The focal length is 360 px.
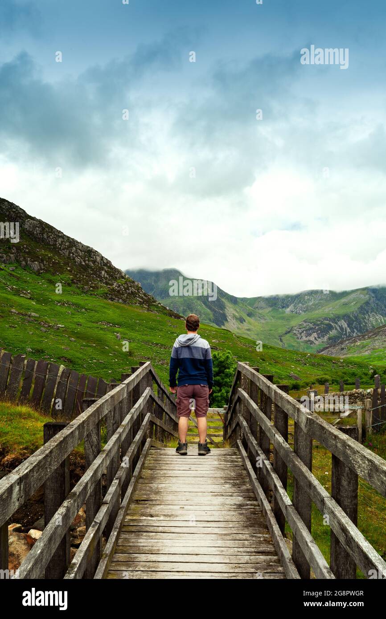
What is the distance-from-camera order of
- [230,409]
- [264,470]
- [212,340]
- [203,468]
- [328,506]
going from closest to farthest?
[328,506], [264,470], [203,468], [230,409], [212,340]

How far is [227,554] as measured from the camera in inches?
146

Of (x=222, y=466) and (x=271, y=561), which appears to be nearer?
(x=271, y=561)

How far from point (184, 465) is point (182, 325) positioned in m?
51.0

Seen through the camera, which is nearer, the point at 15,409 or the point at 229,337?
the point at 15,409

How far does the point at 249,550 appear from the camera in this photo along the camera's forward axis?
378 cm

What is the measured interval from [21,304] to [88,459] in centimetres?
3761

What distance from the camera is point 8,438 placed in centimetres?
748

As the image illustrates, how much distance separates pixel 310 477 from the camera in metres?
2.98

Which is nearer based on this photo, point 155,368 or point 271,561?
point 271,561

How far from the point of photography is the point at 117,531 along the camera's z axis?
380 cm

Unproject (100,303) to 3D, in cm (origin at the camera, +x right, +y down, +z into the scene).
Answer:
(-1319, -86, 5128)

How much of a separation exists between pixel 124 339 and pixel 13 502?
3581cm

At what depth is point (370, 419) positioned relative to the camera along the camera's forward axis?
48.5 ft

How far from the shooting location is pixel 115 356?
29.8 m

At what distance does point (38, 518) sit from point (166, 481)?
223cm

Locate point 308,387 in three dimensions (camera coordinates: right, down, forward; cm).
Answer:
(1207, 820, 3750)

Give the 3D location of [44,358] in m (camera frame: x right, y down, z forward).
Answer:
(-10.04, 3.31, 24.25)

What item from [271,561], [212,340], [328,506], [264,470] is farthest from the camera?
[212,340]

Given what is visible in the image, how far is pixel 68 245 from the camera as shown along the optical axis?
74375 mm

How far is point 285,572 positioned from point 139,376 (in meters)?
3.44

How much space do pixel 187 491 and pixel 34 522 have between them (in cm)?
261

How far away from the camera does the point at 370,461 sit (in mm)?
2072
